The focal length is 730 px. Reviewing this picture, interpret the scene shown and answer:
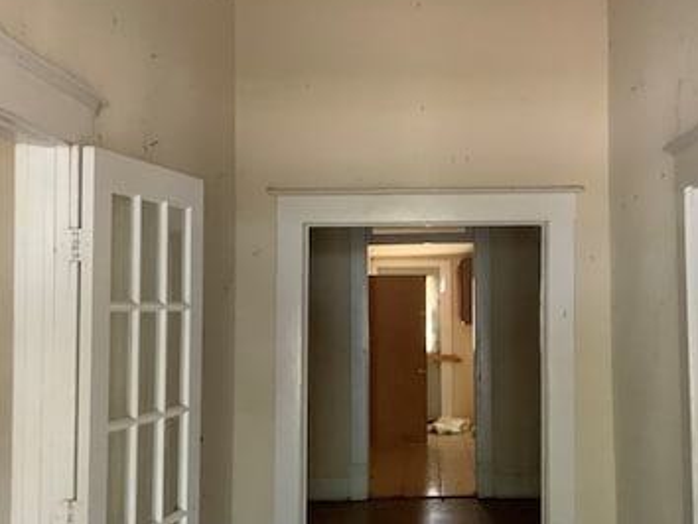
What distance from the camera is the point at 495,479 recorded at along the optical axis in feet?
19.1

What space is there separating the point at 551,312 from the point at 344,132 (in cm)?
132

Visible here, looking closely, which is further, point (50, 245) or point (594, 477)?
point (594, 477)

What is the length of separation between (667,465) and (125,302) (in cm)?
200

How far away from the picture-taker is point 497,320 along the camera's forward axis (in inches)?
233

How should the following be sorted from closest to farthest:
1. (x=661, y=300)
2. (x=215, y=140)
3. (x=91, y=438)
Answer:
(x=91, y=438), (x=661, y=300), (x=215, y=140)

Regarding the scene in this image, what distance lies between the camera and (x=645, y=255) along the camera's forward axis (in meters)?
2.87

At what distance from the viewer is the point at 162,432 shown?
2.37m

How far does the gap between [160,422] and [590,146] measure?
7.64 feet

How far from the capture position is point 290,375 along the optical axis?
139 inches

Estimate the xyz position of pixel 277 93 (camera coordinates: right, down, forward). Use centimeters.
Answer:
(-35, -83, 360)

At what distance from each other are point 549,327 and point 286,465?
1416 mm

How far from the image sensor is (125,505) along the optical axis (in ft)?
7.19

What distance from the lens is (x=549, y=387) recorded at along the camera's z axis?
3401mm

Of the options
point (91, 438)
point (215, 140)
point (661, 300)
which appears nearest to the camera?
point (91, 438)

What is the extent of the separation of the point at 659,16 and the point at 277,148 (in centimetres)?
181

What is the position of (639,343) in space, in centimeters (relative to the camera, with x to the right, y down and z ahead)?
(122, 34, 296)

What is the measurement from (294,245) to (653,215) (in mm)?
1651

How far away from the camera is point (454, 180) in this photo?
3494mm

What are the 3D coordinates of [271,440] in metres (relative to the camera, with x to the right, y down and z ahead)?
(-0.37, 0.86, 3.53)

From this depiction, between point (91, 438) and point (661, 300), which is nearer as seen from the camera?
point (91, 438)

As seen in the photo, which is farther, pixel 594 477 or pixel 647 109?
pixel 594 477

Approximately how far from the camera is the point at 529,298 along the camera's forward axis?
5.87 m
